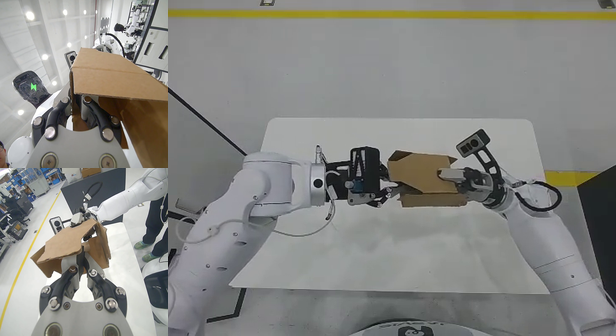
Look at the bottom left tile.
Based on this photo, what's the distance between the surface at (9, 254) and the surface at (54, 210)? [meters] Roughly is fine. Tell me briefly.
The surface at (54, 210) lies at a distance from the surface at (9, 254) of about 2.09 m.

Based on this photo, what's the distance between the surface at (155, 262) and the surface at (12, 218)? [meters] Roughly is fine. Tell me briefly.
The surface at (12, 218) lies at a distance from the surface at (155, 262) of about 4.13 m.

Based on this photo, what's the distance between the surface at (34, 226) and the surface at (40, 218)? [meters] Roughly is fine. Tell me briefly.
The surface at (40, 218) lies at a distance from the surface at (34, 226) of about 0.43 m.

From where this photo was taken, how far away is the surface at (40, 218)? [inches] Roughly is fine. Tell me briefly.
Looking through the camera, the surface at (40, 218) is about 108 in away.

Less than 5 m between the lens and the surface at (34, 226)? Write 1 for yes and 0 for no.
1

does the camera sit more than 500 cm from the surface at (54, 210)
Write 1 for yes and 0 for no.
0

